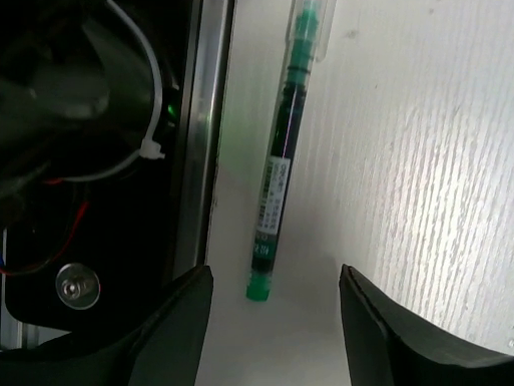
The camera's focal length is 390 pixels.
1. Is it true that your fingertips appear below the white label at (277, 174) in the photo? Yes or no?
yes
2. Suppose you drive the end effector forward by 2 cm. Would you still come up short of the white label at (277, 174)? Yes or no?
yes
